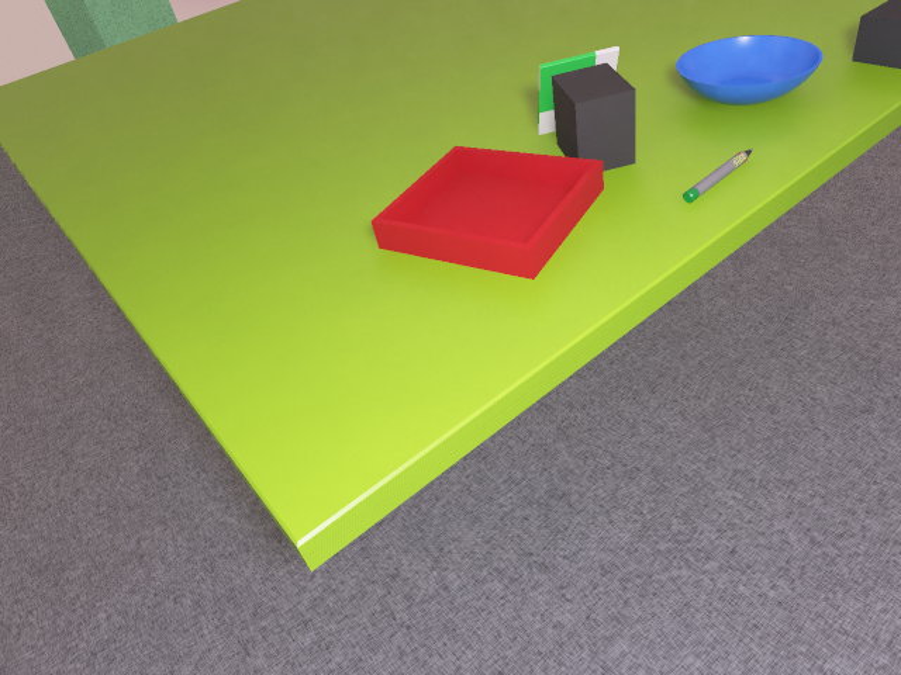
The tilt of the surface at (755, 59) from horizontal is 44 degrees.
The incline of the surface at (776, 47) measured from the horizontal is 58 degrees.
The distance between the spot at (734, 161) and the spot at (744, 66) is 0.215 m.
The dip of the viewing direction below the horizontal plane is 40 degrees.
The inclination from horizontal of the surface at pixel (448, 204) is 0 degrees.
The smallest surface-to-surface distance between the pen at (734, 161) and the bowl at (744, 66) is 0.075 m.
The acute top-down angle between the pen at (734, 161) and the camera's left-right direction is 41 degrees.
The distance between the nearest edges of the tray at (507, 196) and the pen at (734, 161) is 0.072 m.
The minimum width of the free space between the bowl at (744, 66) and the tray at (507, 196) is 0.162 m.
